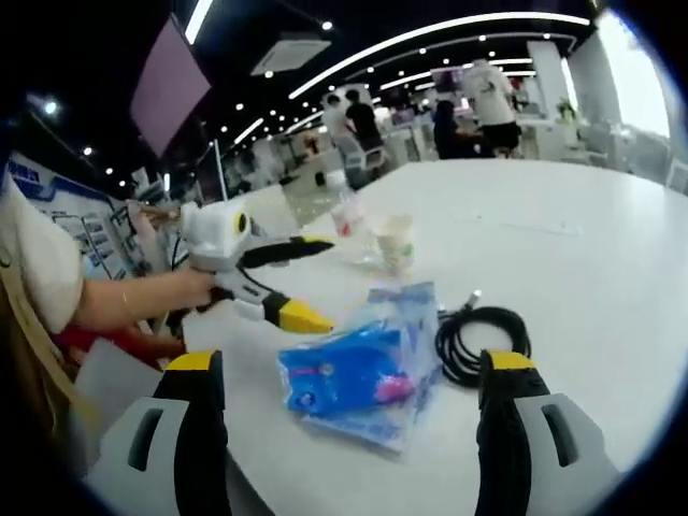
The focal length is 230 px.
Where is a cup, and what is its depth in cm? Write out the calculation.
Location: (392, 231)
Edges: (392, 216), (396, 273)
Size in the image = sqrt((396 - 392)^2 + (273 - 216)^2) = 57 px
Physical size: about 9.5 cm
Distance = focal length * physical size / size in the image = 230 * 9.5 / 57 = 38.3 cm
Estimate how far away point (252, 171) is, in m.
4.513
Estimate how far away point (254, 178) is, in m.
4.579
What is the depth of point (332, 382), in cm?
20.5
